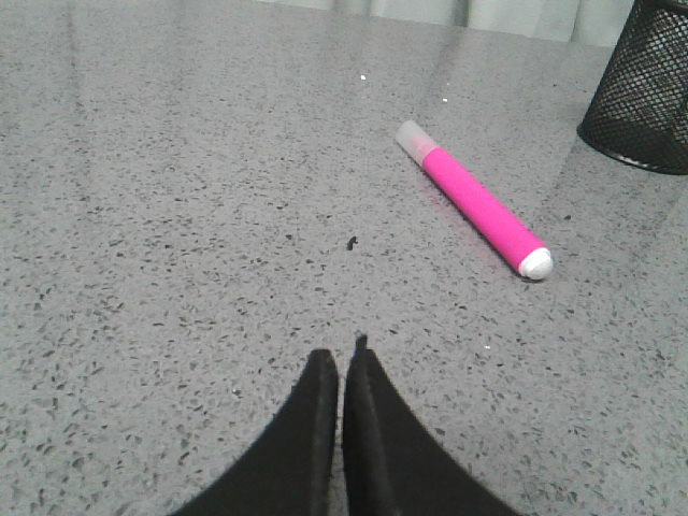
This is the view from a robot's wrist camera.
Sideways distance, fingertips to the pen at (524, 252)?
right: 7.8 cm

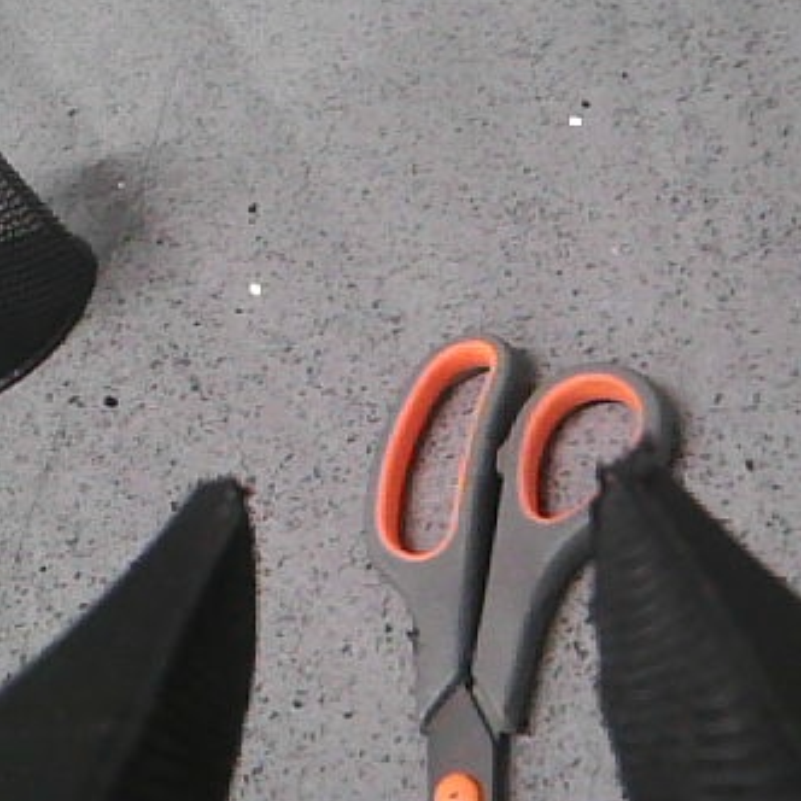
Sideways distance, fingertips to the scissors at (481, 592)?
right: 1.4 cm

